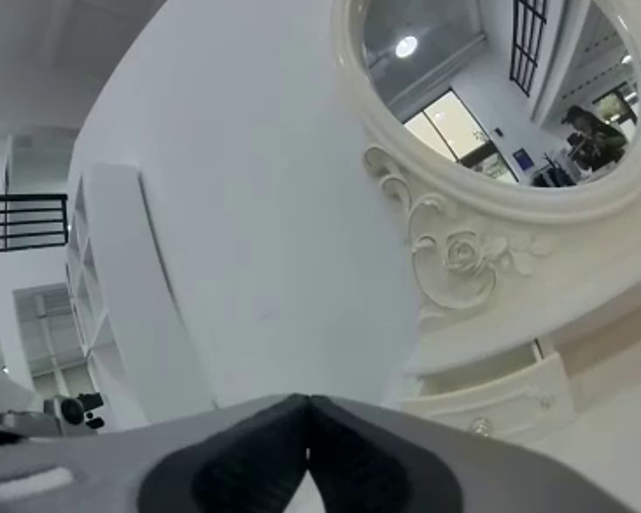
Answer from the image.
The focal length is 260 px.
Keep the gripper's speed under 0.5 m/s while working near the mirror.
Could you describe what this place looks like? It is a bright, mostly white room seen at a tilted angle, with an ornate cream vanity and a framed mirror on the right. The mirror reflects windows, a ceiling light and a person in dark clothing. White shelving and a black railing appear on the left, and a gripper's dark fingers show at the bottom.
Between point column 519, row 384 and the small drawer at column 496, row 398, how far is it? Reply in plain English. 1.0 in
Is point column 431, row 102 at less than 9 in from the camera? no
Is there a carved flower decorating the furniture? Yes, a carved rose.
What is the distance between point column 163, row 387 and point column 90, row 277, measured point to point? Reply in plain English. They're about 23.9 in apart.
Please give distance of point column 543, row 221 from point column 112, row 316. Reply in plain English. I get 43.2 in.
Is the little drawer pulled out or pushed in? Pulled out, partly open.
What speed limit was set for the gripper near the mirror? 0.5 m/s
